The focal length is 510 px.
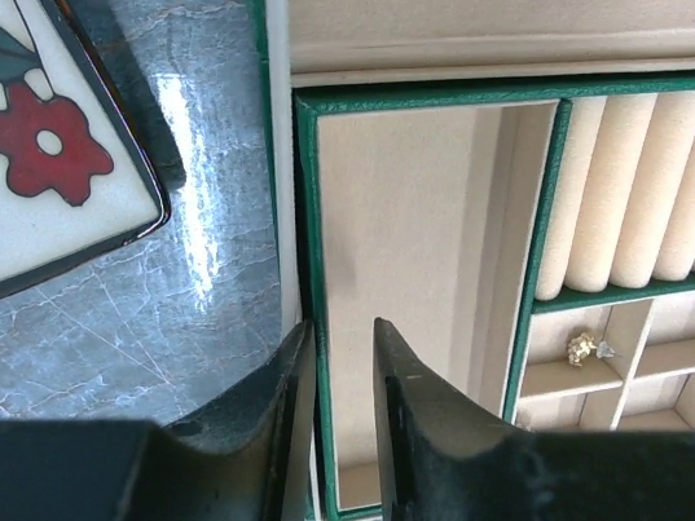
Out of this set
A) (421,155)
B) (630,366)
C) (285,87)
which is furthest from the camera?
(630,366)

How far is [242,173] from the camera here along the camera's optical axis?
0.190 meters

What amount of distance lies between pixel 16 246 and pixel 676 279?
22.4 cm

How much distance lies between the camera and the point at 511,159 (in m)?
0.146

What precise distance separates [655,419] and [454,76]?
19.3 centimetres

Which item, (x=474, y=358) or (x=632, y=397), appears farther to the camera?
(x=632, y=397)

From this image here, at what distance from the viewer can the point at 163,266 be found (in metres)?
0.203

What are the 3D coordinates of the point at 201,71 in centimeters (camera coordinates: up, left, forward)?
(6.4, 5.0, 17.2)

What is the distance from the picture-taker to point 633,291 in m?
0.166

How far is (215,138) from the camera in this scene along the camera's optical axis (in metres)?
0.183

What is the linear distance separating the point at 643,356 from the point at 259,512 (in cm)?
18.3

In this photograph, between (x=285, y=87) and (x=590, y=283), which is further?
(x=590, y=283)

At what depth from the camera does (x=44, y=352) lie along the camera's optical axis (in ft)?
0.697

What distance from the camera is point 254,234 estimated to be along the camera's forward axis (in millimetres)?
202

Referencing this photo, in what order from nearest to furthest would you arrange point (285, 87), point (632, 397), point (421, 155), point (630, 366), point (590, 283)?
point (285, 87) < point (421, 155) < point (590, 283) < point (630, 366) < point (632, 397)

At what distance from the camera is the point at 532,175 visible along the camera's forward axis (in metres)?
0.140

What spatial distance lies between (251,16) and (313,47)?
0.206 feet

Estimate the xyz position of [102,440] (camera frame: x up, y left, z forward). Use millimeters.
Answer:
(-12, 17, 35)

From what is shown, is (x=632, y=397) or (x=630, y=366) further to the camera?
(x=632, y=397)

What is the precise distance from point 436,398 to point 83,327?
0.575 ft

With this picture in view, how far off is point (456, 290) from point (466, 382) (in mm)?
41

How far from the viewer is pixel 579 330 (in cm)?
19.2

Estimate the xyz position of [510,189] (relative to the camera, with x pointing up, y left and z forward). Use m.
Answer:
(0.021, -0.048, 0.149)
